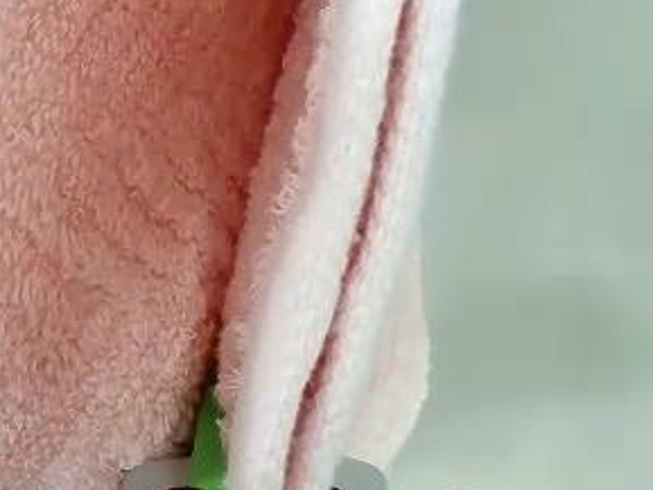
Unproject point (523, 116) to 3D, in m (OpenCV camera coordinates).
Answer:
(0.119, -0.076, 0.479)

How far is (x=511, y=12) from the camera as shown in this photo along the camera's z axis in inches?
18.20

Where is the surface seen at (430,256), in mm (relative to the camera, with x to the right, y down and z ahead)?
(65, 7, 513)

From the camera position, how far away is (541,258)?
1.647 ft

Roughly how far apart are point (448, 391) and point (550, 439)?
7.9 cm

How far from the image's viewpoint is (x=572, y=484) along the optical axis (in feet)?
1.782

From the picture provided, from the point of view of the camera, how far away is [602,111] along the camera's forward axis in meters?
0.470

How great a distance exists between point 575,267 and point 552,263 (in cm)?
1.5

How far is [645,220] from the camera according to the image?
0.484 metres

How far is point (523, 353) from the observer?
1.712 feet

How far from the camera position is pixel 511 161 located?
48.8cm

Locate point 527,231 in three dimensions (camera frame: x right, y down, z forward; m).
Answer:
(0.125, -0.007, 0.498)

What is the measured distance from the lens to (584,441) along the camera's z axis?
0.532m

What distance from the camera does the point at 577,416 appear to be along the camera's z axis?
52.8 cm
